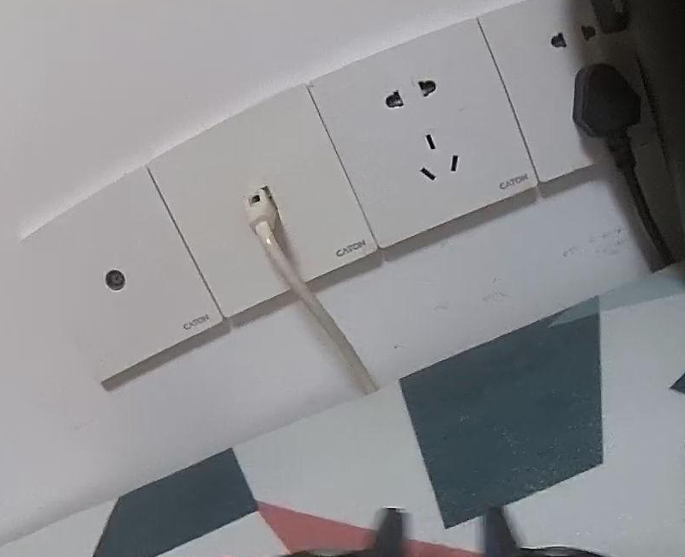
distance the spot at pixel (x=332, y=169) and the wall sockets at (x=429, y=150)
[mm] Approximately 47 millimetres
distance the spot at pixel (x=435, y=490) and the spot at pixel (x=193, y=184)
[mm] Approximately 183 millimetres
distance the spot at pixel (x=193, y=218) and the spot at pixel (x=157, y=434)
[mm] Approximately 128 millimetres
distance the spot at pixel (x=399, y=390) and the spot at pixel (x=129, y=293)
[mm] Approximately 150 millimetres
